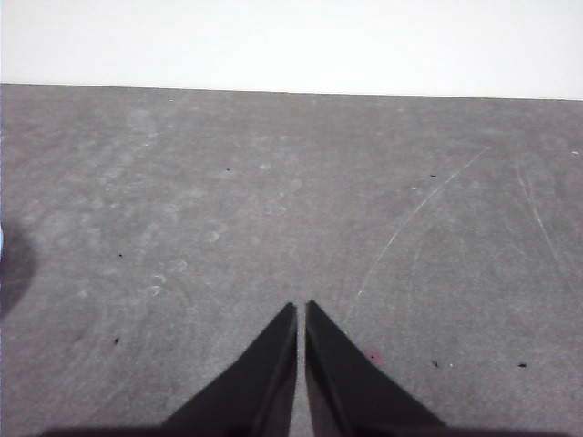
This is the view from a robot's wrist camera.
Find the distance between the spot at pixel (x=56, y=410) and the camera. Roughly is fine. 218 mm
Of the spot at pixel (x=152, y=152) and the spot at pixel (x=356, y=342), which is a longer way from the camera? The spot at pixel (x=152, y=152)
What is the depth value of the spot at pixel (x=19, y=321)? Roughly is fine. 267 mm
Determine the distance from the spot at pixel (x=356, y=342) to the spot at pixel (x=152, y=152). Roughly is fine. 345 mm
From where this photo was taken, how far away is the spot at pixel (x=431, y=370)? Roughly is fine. 246 mm
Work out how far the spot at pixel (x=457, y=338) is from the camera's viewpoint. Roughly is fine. 267 mm
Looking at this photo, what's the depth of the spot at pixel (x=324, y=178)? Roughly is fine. 446 mm
